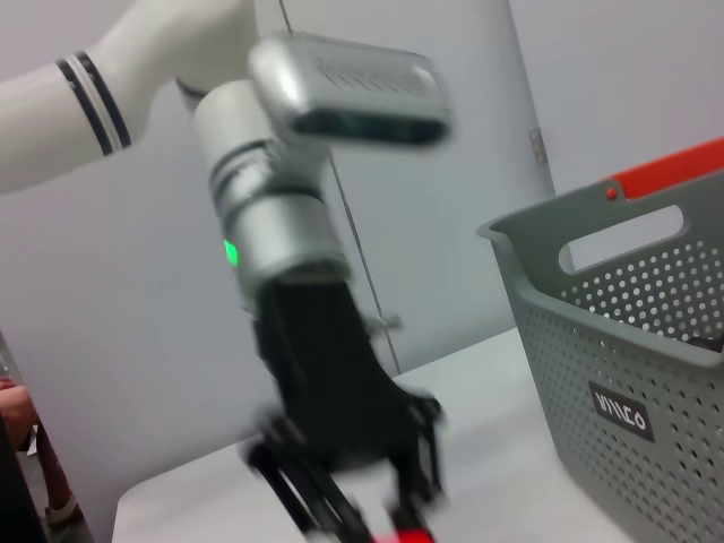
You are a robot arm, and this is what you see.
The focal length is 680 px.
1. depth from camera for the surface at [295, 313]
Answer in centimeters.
38.2 centimetres
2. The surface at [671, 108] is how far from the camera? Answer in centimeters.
64.1 centimetres
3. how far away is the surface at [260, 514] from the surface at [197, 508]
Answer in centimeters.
8.9 centimetres
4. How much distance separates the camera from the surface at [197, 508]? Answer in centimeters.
66.7 centimetres
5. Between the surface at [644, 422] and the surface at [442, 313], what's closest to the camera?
The surface at [644, 422]
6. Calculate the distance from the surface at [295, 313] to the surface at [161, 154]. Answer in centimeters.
46.4 centimetres
